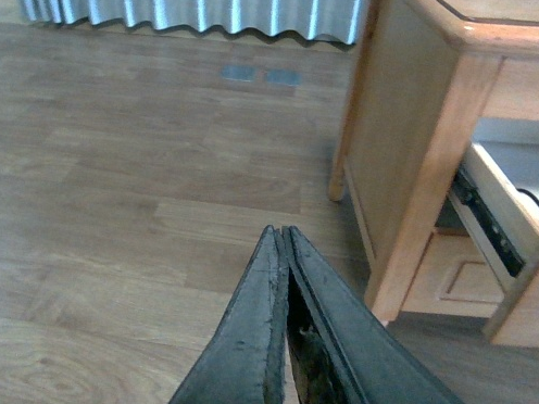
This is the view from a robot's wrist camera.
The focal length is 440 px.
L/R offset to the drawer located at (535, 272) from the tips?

Right: 23.3 cm.

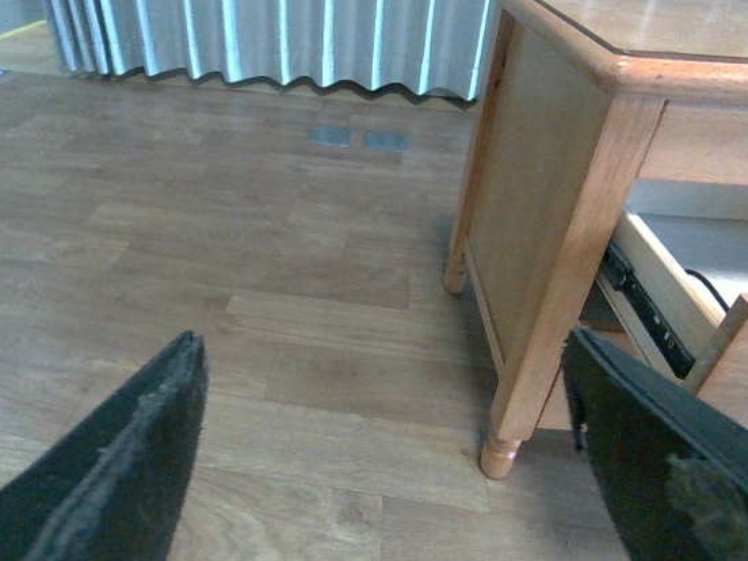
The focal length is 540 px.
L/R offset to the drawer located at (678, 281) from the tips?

Right: 24.0 cm.

